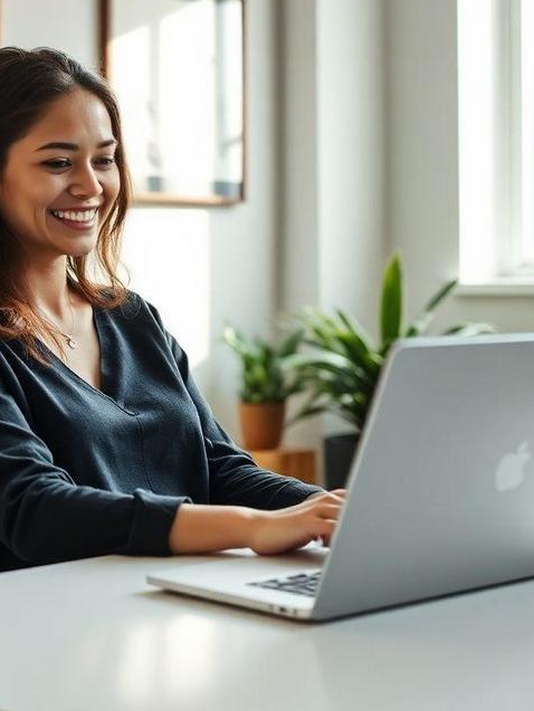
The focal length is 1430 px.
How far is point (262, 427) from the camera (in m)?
4.367
